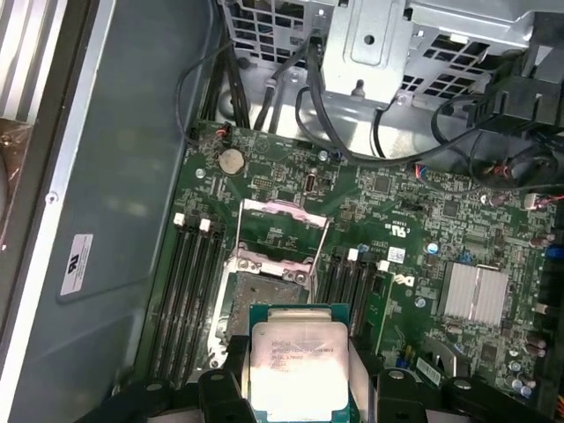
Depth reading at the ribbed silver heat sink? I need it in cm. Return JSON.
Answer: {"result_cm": 26.8}
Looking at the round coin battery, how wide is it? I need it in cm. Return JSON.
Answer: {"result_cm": 2.2}
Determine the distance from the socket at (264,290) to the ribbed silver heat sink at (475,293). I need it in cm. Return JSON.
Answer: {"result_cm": 16.3}
